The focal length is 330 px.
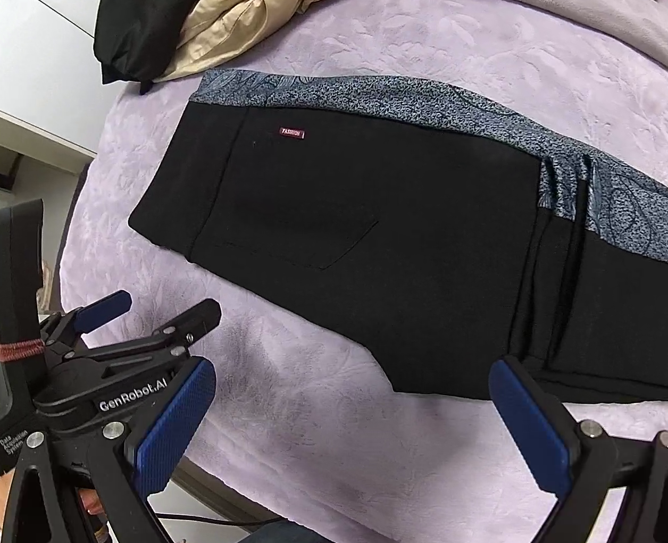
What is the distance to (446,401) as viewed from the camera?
215 millimetres

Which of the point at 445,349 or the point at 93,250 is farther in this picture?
the point at 93,250

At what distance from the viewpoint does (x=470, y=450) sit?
0.21m

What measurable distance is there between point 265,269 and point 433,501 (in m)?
0.24

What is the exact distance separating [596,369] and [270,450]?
26.8cm

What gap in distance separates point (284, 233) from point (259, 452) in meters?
0.20

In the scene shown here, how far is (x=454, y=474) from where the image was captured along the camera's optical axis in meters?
0.21

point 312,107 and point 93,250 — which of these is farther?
point 93,250

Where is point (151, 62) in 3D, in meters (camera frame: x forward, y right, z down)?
(0.286, -0.224, -0.246)

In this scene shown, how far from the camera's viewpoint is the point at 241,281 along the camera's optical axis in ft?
0.91

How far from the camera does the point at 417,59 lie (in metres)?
0.24

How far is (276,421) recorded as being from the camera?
0.842ft

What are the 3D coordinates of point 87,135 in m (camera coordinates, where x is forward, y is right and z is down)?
(0.861, -0.908, -0.481)

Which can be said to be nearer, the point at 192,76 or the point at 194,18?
the point at 194,18

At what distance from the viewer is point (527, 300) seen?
0.19 metres

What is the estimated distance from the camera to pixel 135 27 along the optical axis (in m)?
0.24

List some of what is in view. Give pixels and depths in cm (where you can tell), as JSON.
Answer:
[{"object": "patterned grey band", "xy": [412, 115]}, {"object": "small red label", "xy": [290, 132], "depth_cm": 26.9}]

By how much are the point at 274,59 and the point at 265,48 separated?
0.02 m
